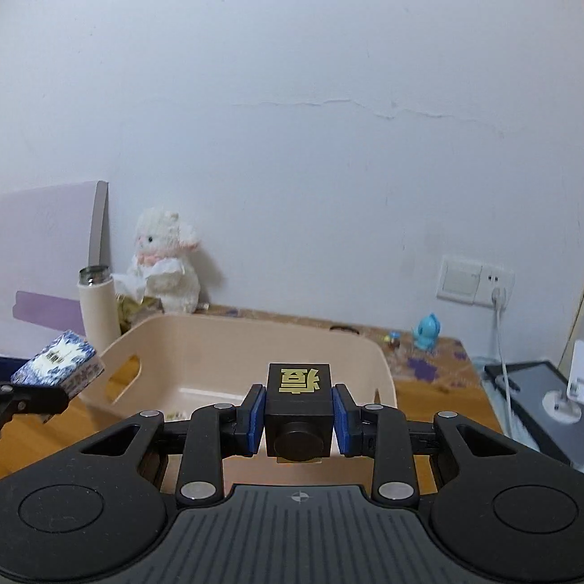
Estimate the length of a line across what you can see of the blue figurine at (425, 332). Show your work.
Real size ≈ 7.4 cm
Edge pixels: (419, 348), (433, 313)
Size in the image = √((433 − 419)² + (348 − 313)²) = 38 px
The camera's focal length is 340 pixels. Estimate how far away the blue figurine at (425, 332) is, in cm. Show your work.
Depth = focal length × real size / size in the image = 340 × 7.4 / 38 = 66.2 cm
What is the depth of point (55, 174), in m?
0.680
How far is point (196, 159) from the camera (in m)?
0.631
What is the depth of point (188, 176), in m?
0.648
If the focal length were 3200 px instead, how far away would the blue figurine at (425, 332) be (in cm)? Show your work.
Depth = focal length × real size / size in the image = 3200 × 7.4 / 38 = 623.2 cm
